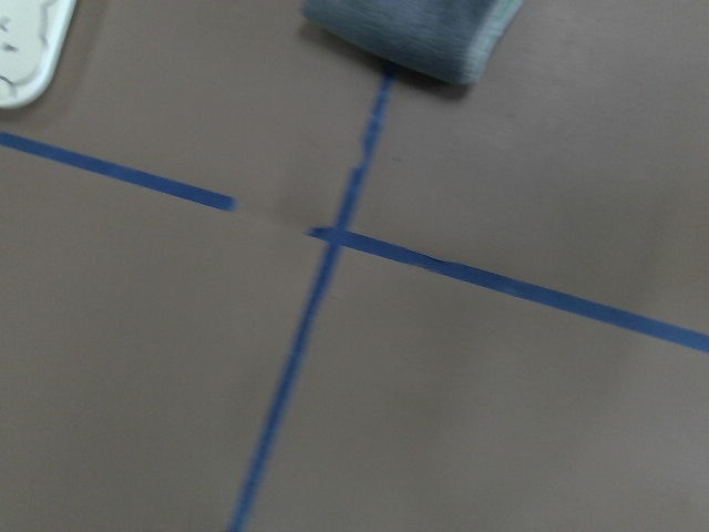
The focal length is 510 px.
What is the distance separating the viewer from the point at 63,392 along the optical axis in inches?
13.65

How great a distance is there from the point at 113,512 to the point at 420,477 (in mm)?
204

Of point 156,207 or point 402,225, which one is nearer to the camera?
point 402,225

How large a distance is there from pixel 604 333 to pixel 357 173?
0.180 meters

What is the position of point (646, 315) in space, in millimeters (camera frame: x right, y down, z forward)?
(173, 30, 304)

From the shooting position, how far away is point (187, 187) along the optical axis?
344mm

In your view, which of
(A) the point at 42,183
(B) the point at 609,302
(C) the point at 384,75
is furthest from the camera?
(A) the point at 42,183

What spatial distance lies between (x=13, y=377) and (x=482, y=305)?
0.320 meters

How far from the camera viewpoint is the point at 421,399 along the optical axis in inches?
12.49

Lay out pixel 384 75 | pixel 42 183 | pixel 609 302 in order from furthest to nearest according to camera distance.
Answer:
pixel 42 183 → pixel 384 75 → pixel 609 302

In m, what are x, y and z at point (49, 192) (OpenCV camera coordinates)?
(-0.213, -0.050, 0.355)

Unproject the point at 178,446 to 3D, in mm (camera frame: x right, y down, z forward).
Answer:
(-116, 119, 335)

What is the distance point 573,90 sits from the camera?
12.44 inches

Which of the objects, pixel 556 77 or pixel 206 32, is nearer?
pixel 556 77

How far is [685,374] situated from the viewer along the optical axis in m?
0.300

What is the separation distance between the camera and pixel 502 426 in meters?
0.310

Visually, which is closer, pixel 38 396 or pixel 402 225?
pixel 402 225

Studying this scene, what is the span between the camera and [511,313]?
0.313m

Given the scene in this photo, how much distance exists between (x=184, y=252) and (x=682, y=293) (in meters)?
0.311

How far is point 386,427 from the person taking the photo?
31.9cm

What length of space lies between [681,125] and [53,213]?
0.411 metres

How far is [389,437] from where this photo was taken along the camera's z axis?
31.8 cm

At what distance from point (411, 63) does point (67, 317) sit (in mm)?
284
